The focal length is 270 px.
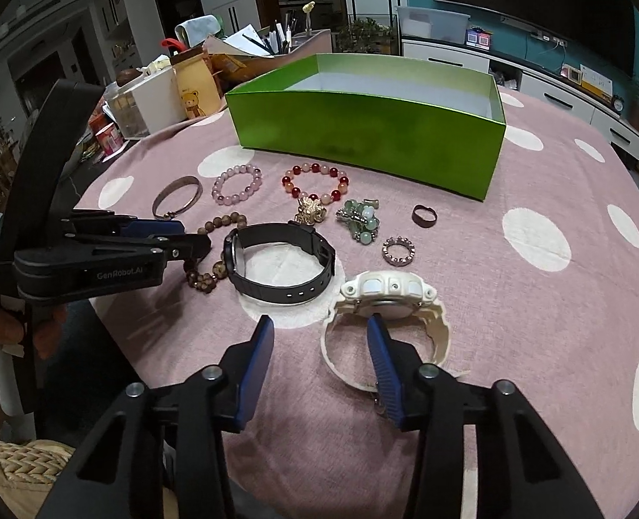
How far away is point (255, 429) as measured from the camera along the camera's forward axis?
11.8 centimetres

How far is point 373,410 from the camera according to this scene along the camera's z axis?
0.12 metres

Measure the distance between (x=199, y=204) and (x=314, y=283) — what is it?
0.526ft

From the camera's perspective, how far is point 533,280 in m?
0.14

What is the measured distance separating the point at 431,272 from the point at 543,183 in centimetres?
19.4

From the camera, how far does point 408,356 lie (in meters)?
0.09

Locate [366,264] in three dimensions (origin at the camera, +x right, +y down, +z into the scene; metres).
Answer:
(0.030, 0.003, 0.174)

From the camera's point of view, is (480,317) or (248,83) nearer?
(480,317)

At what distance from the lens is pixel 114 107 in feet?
1.26

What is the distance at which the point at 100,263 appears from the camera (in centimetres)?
9.3

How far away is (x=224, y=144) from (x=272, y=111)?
11.6cm

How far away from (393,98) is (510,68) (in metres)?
1.90

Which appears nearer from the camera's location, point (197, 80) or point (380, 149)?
point (380, 149)

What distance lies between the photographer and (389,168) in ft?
0.73

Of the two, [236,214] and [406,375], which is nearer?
[406,375]

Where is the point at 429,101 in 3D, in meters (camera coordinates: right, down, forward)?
(0.160, -0.228, 0.315)

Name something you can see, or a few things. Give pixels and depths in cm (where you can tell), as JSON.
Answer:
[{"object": "gold charm", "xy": [309, 210], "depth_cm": 19.3}, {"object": "green charm", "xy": [359, 221], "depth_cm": 18.2}, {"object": "cream watch", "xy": [386, 301], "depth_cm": 11.9}, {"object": "beaded ring", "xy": [397, 245]}, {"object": "dark ring", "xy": [425, 214]}]

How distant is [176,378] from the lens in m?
0.14
